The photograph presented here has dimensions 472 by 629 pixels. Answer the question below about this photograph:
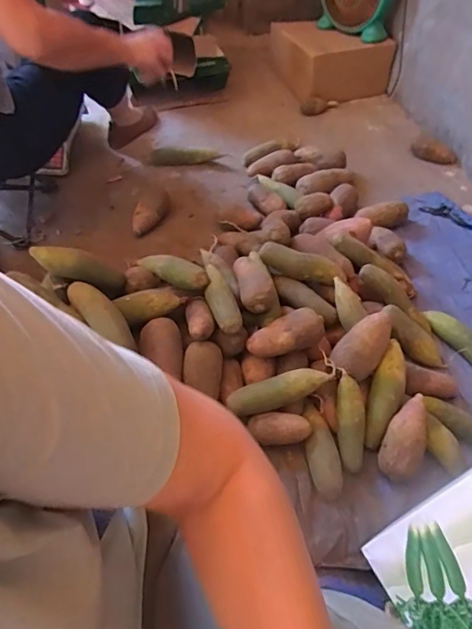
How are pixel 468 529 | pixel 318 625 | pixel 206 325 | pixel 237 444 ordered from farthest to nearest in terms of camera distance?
pixel 206 325 > pixel 468 529 > pixel 237 444 > pixel 318 625

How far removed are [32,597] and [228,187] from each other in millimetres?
1252

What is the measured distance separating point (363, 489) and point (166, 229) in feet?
2.606

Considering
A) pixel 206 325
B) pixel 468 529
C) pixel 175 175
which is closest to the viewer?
pixel 468 529

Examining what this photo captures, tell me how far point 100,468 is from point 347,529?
67.9 cm

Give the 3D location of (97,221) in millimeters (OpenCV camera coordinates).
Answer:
(-365, -245, 1221)

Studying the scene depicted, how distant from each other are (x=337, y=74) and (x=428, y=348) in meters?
1.069

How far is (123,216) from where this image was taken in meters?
1.234

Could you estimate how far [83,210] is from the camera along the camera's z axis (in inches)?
49.12

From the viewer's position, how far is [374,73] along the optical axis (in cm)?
159.4

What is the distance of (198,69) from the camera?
1.487 m

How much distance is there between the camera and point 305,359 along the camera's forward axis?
0.937 m

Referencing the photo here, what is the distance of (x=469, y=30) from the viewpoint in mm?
1297

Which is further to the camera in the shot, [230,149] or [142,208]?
[230,149]

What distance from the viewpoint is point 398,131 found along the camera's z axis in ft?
5.132

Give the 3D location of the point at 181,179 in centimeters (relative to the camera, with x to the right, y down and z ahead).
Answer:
(-15.9, -39.4, 135.2)

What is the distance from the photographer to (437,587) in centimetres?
62.7

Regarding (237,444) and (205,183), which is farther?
(205,183)

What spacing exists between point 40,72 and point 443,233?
1.071 m

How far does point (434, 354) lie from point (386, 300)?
0.154 meters

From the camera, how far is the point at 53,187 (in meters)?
1.251

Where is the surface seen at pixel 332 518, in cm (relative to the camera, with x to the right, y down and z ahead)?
(16.6, 35.1, 79.8)
